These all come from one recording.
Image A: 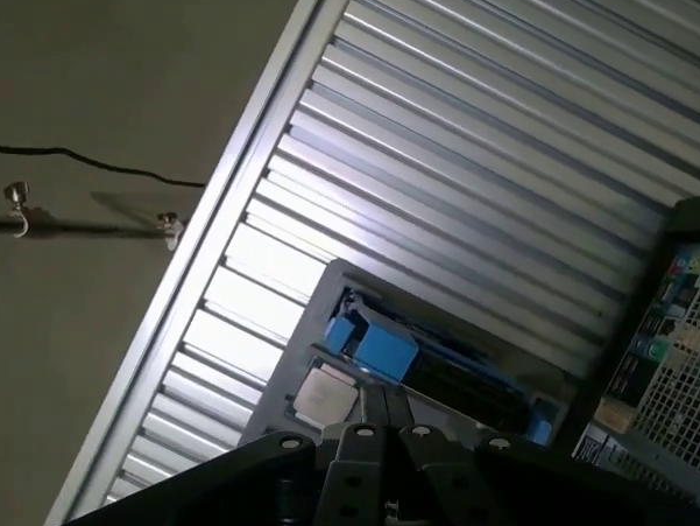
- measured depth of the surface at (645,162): 14.7 inches
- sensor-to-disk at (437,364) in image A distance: 8.8 inches
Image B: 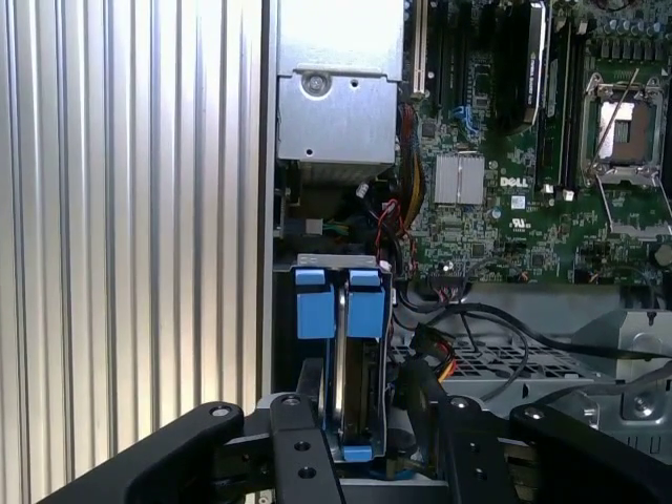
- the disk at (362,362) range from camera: 9.7 inches
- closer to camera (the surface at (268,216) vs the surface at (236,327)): The surface at (268,216)
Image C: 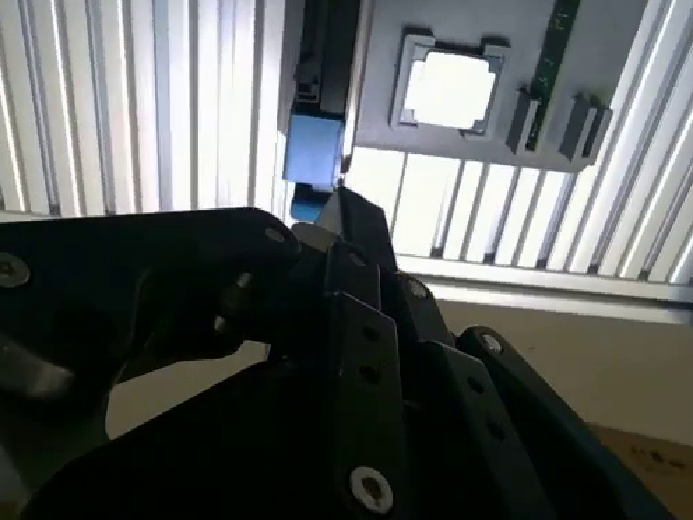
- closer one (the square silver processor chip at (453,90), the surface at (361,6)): The surface at (361,6)
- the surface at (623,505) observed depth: 3.4 inches
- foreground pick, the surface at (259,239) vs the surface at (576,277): The surface at (259,239)
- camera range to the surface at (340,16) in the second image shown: 8.4 inches
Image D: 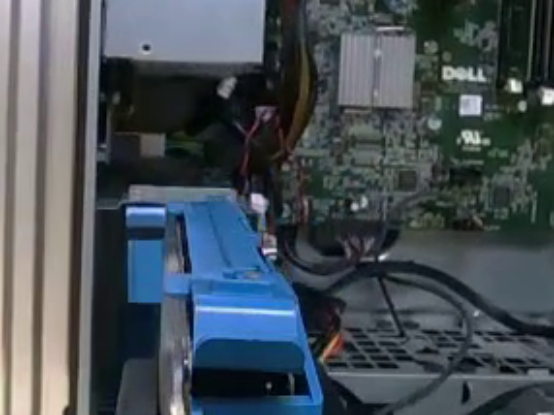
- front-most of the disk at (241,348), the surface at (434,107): The disk at (241,348)
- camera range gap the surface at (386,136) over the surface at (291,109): 2.9 inches
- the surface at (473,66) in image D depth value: 18.4 inches
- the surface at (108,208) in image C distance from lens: 15.6 inches
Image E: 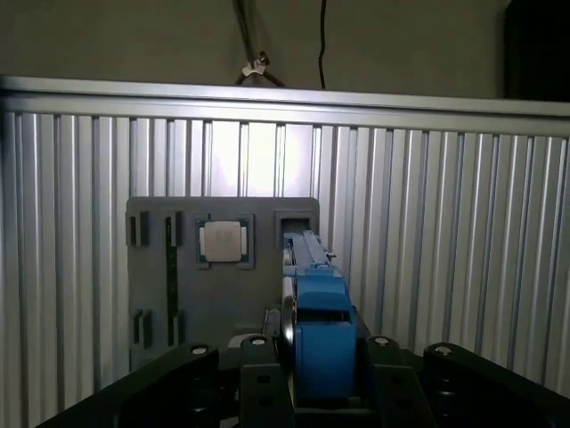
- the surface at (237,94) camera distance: 14.7 inches
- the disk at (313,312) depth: 5.1 inches
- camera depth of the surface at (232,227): 14.3 inches
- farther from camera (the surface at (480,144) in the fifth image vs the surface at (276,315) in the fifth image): The surface at (480,144) in the fifth image
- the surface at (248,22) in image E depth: 44.2 inches
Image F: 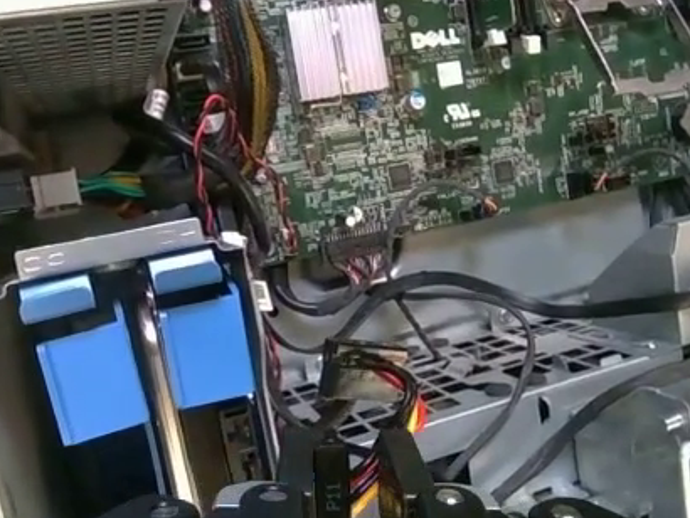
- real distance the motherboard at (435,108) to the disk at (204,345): 8.2 inches
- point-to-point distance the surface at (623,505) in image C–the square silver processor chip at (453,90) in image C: 10.9 inches
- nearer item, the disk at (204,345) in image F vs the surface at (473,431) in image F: The disk at (204,345) in image F
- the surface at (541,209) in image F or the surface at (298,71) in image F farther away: The surface at (541,209) in image F
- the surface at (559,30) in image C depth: 12.2 inches
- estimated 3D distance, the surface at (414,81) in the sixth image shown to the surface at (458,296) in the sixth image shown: 4.5 inches
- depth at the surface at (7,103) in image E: 14.5 inches
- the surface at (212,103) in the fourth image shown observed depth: 17.4 inches
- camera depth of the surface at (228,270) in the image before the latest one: 15.0 inches
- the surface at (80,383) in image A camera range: 46.6 inches
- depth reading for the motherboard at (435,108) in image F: 13.1 inches
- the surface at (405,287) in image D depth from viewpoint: 19.2 inches
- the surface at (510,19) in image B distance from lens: 13.5 inches
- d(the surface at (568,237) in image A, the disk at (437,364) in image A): 8.5 inches
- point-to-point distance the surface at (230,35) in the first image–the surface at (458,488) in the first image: 50.4 inches
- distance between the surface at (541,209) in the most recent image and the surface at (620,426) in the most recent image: 6.0 inches
